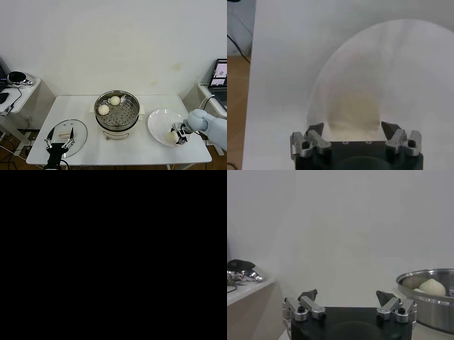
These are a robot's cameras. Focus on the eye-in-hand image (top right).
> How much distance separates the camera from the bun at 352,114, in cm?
24.7 cm
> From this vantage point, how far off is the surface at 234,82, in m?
0.965 m
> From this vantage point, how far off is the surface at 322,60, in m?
0.243 m
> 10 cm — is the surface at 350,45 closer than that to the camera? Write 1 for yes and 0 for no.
0
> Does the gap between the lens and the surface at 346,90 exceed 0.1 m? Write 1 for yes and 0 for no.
1
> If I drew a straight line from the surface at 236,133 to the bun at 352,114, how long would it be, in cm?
102.3 cm
